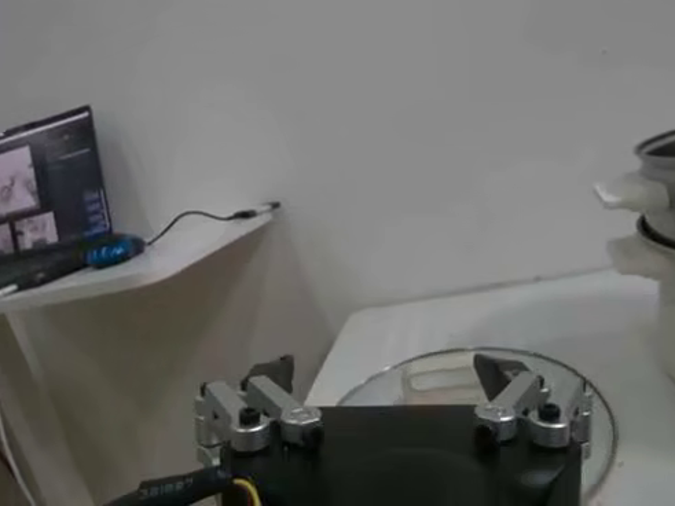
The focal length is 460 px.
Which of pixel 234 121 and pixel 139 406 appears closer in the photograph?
pixel 234 121

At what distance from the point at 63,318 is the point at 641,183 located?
105.4 cm

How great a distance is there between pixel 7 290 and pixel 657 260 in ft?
2.312

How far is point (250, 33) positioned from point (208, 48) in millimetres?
80

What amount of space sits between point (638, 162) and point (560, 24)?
0.749 feet

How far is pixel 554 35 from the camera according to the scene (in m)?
0.624

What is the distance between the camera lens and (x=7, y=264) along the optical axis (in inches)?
34.20

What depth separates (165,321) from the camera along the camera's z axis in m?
0.917

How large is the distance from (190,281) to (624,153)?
0.765 metres

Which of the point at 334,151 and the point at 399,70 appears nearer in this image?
the point at 399,70

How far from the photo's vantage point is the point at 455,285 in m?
0.756

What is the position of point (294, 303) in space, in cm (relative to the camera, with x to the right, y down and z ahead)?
(-7.7, 9.2, 83.7)

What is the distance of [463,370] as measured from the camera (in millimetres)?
421

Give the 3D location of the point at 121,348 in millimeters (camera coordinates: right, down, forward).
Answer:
(-450, 200, 962)

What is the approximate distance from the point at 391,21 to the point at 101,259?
526mm

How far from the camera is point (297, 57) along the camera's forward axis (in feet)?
2.380

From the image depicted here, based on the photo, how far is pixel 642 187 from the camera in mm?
353

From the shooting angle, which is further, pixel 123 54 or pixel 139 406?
pixel 139 406

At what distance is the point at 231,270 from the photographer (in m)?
0.853

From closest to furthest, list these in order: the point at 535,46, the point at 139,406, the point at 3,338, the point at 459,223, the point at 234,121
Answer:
the point at 535,46 → the point at 459,223 → the point at 234,121 → the point at 3,338 → the point at 139,406

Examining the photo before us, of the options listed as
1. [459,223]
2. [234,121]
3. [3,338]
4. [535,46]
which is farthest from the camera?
[3,338]

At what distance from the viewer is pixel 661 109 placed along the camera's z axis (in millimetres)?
613

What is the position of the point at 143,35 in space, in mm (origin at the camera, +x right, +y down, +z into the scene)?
(-327, -368, 784)
